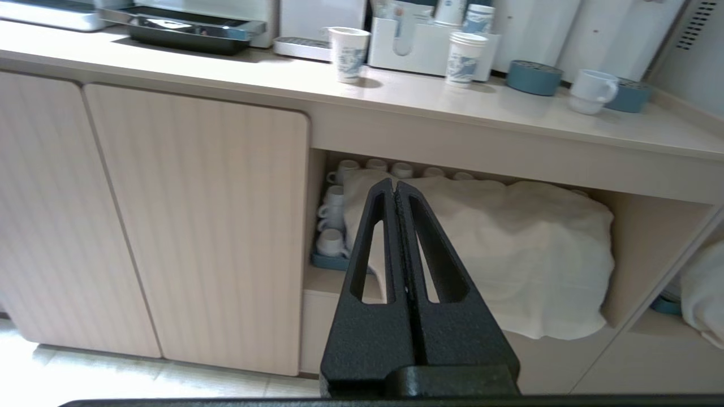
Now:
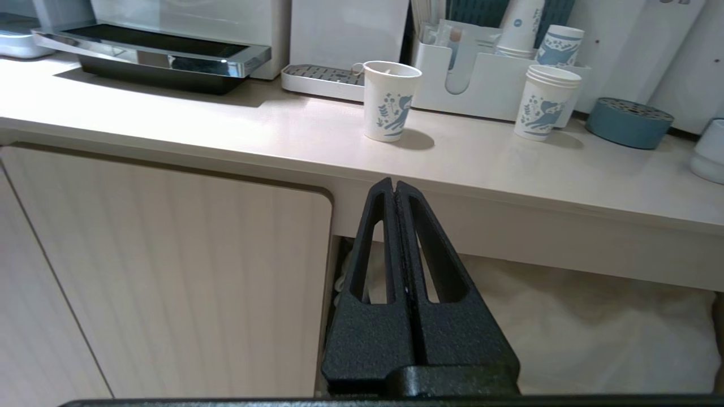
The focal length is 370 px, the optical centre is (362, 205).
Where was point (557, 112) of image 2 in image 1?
[472, 65]
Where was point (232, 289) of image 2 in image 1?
[240, 194]
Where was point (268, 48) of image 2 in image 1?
[264, 23]
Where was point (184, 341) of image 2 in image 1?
[203, 243]
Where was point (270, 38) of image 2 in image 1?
[265, 15]
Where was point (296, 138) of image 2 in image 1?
[284, 79]
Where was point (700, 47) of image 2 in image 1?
[586, 22]
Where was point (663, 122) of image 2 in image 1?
[555, 75]
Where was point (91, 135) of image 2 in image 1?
[147, 75]
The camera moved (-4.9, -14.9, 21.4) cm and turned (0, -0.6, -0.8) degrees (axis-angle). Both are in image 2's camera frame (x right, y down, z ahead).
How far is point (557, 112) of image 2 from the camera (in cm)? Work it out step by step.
Match in image 1: (472, 65)
Lens distortion: small
With the camera's turn undone = (472, 65) rotated by (0, 0.6, 0.8) degrees = (478, 66)
Shift in x = 478 − 557 = -79 px
Pixels from centre = 478 − 362 = 116 px
Depth = (focal length × move right − pixels from centre × move ahead) / shift = (370 × (-4.9) − 116 × 21.4) / (-79) = (-1813 − 2482.4) / (-79) = -4295.4 / (-79) = 54.4 cm
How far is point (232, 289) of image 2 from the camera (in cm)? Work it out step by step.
Match in image 1: (240, 194)
Lens distortion: small
With the camera's turn undone = (240, 194) rotated by (0, 0.6, 0.8) degrees = (244, 192)
Shift in y = 192 − 289 = -97 px
Pixels from centre = 192 − 205 = -13 px
Depth = (focal length × move down − pixels from centre × move ahead) / shift = (370 × (-14.9) − (-13) × 21.4) / (-97) = (-5513 − (-278.2)) / (-97) = -5234.8 / (-97) = 54.0 cm
